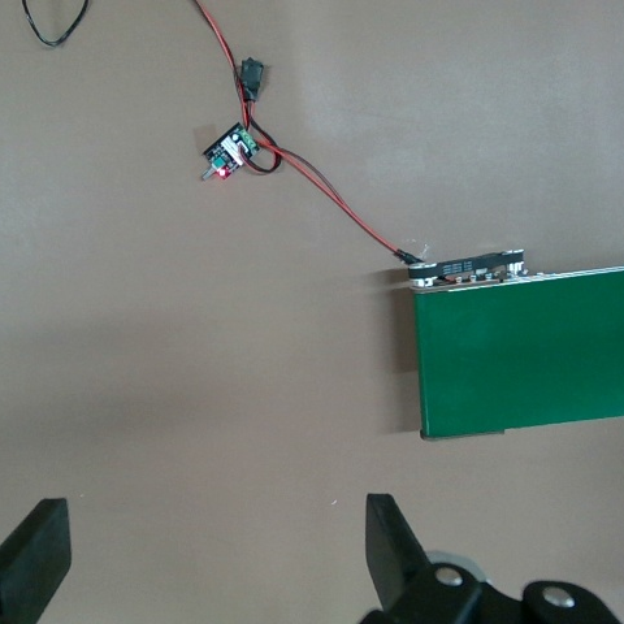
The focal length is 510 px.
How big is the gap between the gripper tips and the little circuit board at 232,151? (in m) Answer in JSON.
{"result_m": 0.419}
